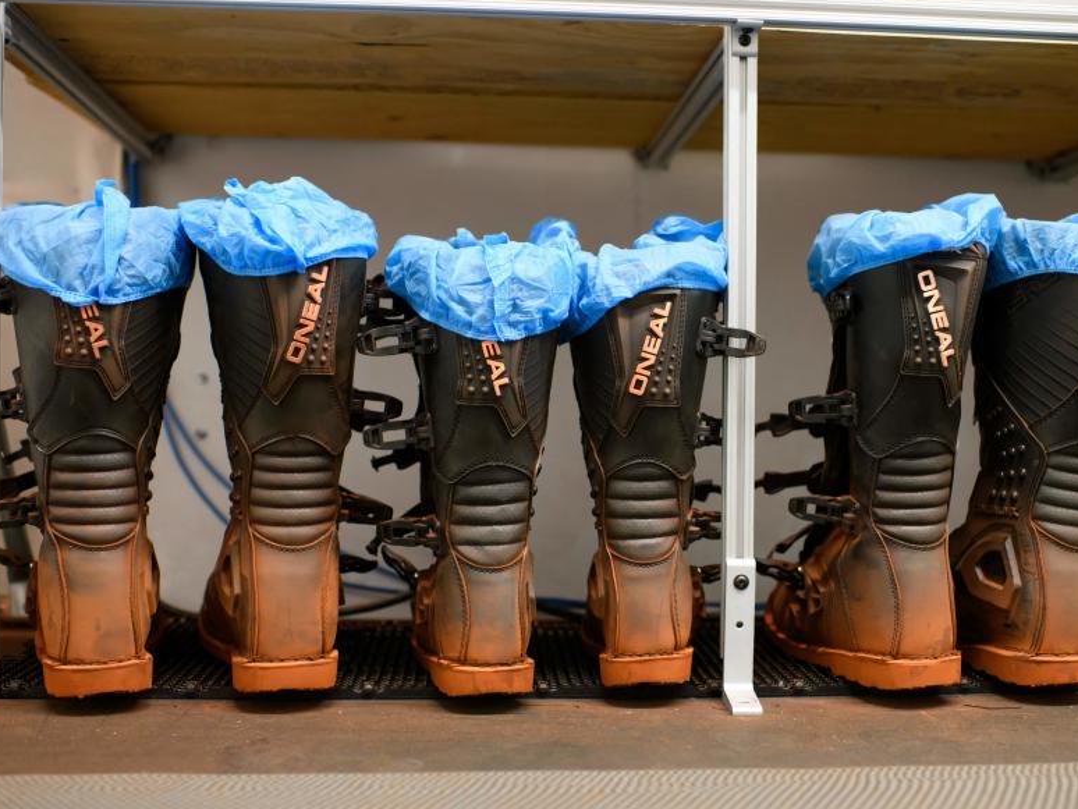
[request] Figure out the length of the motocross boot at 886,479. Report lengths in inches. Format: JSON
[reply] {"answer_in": 13}
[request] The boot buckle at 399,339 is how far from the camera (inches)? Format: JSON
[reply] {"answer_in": 41}
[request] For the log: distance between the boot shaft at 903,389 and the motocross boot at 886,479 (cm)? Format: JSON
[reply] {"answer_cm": 7}
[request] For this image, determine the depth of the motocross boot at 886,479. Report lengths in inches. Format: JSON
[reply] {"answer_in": 42}
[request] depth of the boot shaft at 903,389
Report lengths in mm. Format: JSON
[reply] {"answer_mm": 1058}
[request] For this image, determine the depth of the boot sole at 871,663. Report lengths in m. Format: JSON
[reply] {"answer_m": 1.08}
